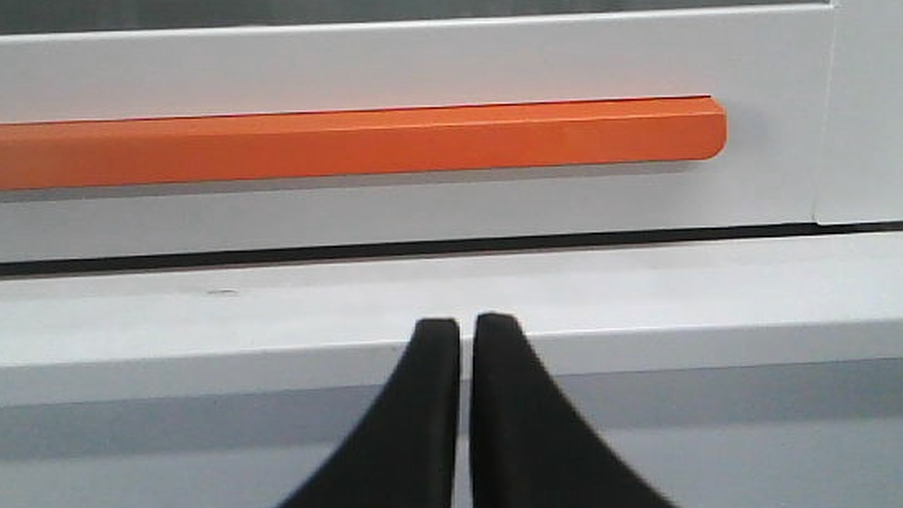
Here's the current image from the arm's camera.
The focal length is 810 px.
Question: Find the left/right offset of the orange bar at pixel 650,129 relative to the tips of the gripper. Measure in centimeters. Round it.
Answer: Right 8 cm.

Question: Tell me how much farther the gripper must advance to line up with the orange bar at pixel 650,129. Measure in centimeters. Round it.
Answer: About 23 cm.

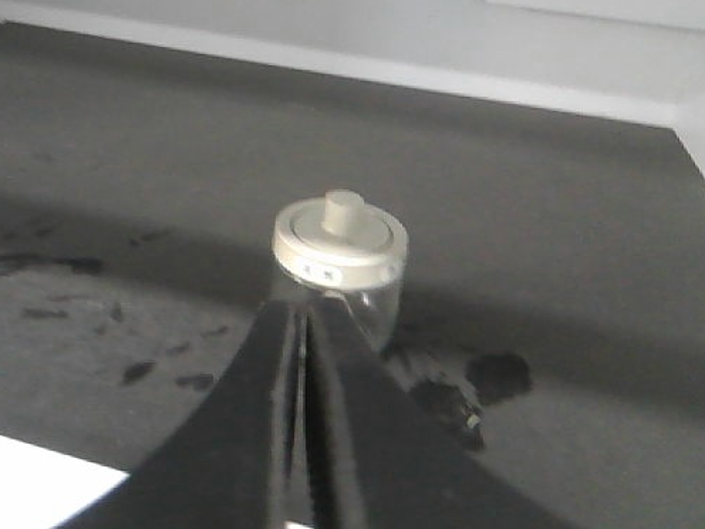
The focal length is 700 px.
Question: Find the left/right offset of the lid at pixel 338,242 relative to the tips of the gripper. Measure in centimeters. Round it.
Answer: Right 2 cm.

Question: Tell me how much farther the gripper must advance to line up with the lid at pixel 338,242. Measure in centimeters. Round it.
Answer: About 26 cm.

